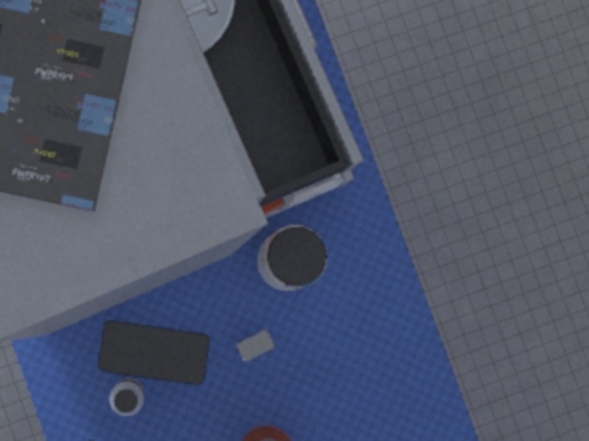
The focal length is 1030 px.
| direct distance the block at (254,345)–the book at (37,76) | 60cm |
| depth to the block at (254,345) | 139cm |
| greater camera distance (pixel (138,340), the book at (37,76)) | pixel (138,340) |
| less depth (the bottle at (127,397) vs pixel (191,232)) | pixel (191,232) |
